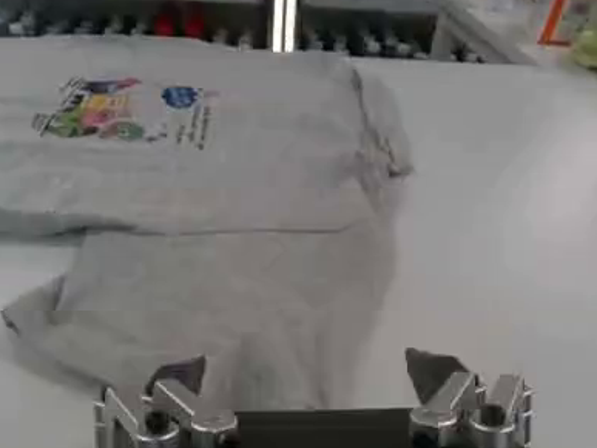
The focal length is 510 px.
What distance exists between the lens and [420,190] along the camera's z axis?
404 millimetres

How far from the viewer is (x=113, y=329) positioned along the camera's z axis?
0.837 ft

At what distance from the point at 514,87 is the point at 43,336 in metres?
0.584

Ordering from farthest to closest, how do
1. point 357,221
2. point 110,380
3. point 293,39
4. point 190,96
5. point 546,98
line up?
point 293,39, point 546,98, point 190,96, point 357,221, point 110,380

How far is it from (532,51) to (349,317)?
2.172ft

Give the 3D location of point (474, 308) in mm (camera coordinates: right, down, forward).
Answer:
(103, 49, 297)

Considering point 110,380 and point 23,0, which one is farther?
point 23,0

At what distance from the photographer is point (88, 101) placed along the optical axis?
0.491m

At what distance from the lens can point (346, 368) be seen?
251mm

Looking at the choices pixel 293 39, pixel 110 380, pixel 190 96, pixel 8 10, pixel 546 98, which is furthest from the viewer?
pixel 8 10

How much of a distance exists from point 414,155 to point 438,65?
271 mm

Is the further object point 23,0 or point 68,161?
point 23,0

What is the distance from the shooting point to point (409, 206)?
0.383 m

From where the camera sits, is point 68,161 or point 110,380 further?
point 68,161

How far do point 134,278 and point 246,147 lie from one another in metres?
0.182

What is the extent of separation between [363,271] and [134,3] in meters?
1.437

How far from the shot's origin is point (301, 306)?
0.283 metres

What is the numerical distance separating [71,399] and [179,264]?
10.1 centimetres

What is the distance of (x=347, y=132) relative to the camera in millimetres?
474

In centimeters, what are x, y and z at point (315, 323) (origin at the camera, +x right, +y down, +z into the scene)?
(0.9, 5.4, 27.3)

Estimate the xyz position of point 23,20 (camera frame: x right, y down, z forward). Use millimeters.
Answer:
(-717, -527, 1354)

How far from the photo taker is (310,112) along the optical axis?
1.669 ft

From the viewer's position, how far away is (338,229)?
346 mm
